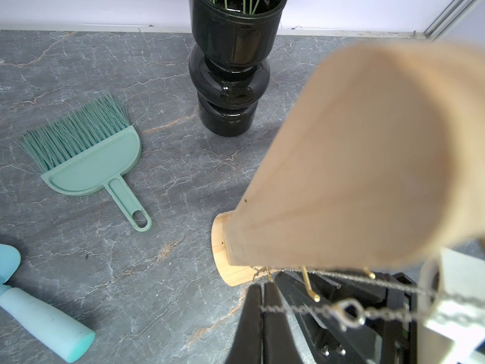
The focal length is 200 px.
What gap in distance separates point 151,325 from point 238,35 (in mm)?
303

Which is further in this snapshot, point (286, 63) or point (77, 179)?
point (286, 63)

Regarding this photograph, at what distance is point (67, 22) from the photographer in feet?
1.21

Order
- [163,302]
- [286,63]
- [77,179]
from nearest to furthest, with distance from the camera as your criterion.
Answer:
[163,302], [77,179], [286,63]

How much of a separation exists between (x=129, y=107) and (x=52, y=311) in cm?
25.6

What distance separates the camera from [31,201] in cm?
27.4

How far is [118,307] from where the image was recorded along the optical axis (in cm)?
25.0

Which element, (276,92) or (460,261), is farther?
(276,92)

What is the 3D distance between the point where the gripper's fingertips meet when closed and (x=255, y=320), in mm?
24

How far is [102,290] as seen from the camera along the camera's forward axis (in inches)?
9.96

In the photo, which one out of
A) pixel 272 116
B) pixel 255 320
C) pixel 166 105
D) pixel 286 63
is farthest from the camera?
pixel 286 63

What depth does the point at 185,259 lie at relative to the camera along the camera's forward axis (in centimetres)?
27.4

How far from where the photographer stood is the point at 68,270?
25.6 cm

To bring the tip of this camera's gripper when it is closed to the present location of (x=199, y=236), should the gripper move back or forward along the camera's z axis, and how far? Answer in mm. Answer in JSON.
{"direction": "forward", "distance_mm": 188}

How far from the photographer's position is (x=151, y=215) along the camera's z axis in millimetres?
285

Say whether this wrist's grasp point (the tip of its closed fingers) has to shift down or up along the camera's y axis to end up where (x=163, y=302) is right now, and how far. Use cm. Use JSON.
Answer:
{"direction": "down", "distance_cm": 8.7}

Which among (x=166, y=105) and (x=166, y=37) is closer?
(x=166, y=105)

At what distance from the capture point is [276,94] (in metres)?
0.38

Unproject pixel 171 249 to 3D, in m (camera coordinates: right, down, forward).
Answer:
(-0.092, 0.082, 0.275)

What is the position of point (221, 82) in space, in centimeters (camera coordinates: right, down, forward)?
(-2.4, -11.1, 24.5)

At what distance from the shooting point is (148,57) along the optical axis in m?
0.37

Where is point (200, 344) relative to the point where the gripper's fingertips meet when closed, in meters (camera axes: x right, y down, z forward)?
(-0.056, 0.130, 0.152)

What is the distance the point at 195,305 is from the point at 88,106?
30.1 cm

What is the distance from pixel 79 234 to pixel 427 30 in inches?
35.22

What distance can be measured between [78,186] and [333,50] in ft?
1.73

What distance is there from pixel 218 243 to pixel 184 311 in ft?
0.27

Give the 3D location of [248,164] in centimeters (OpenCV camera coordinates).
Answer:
(1.1, -2.6, 32.8)
